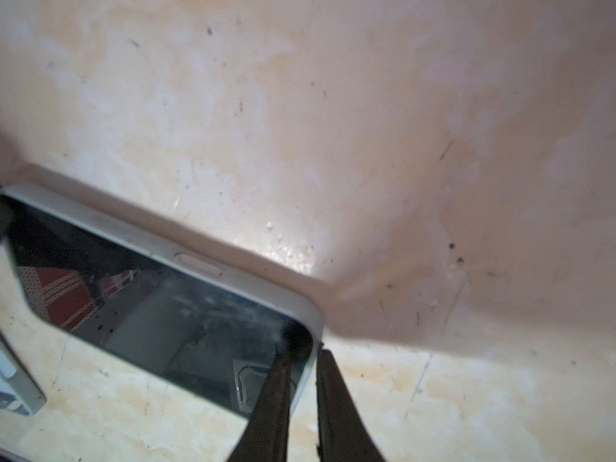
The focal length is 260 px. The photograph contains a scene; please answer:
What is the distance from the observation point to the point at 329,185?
8.1 centimetres

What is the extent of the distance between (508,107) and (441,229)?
0.033 metres

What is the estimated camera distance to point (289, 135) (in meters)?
0.078

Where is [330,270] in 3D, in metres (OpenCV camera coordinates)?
(0.008, 0.013, 0.094)

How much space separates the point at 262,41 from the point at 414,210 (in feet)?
0.205

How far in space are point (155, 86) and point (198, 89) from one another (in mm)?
16

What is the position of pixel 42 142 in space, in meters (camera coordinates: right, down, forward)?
(-0.107, -0.034, 0.101)

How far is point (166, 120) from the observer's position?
8.5cm

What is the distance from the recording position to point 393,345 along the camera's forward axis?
10.0 centimetres

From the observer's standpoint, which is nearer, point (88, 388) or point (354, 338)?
point (354, 338)

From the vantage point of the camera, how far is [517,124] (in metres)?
0.064

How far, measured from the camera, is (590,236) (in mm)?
70

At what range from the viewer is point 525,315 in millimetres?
83

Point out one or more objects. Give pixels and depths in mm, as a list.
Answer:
- pale grey phone case (151, 245): 100 mm

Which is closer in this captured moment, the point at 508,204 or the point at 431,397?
the point at 508,204

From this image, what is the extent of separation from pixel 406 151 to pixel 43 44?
12.5cm

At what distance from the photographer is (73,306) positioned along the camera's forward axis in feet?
0.403

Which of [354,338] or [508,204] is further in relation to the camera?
[354,338]
